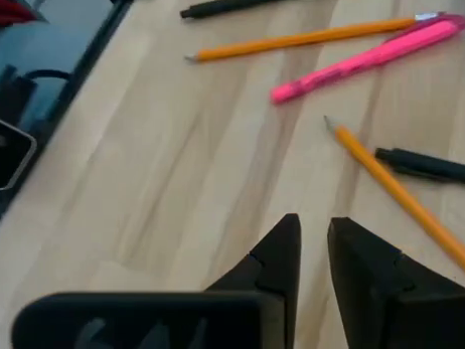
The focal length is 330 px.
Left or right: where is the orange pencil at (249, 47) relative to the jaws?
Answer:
Left.
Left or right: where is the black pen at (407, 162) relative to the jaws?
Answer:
Right.
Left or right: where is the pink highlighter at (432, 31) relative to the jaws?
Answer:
Right.
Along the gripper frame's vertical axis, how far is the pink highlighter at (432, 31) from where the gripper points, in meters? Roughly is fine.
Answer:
Up 0.07 meters.
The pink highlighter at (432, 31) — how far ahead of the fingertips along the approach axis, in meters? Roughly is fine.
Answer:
Around 0.14 meters.
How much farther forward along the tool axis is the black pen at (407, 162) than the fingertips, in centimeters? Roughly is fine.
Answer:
Around 8 centimeters.
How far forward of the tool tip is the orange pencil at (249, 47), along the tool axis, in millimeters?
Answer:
Around 162 millimeters.
